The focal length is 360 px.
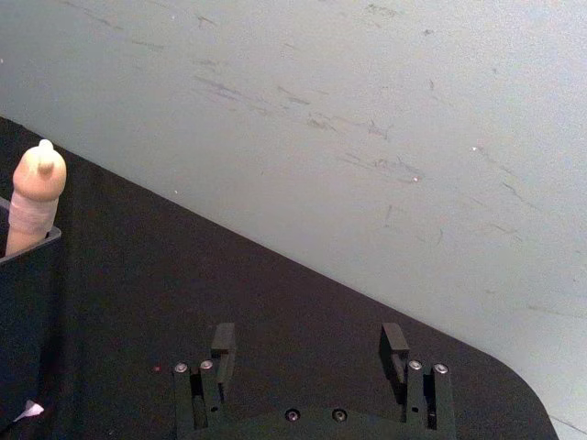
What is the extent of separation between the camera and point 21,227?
0.15 m

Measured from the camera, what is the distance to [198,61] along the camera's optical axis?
0.41 meters

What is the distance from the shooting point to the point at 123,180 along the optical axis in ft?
1.55

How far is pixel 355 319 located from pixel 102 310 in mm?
251

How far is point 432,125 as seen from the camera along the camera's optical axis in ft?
1.20

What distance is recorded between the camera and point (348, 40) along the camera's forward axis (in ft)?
1.17

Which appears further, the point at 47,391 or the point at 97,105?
the point at 97,105

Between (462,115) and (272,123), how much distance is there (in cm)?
19.8

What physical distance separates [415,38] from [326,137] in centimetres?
12.9

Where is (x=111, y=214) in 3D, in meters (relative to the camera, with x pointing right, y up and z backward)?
(-0.204, 0.007, -0.408)

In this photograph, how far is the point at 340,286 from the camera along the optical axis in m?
0.44

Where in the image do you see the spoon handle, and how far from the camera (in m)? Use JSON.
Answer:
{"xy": [38, 188], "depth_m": 0.139}

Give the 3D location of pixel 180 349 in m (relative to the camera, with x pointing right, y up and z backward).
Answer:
(-0.090, -0.105, -0.293)

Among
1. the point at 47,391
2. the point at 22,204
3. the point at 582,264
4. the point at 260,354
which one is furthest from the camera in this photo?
the point at 582,264

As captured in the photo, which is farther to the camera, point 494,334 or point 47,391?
point 494,334

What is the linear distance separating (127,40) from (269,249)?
302 mm

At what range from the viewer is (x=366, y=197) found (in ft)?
1.35

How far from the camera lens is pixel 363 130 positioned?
0.39 meters
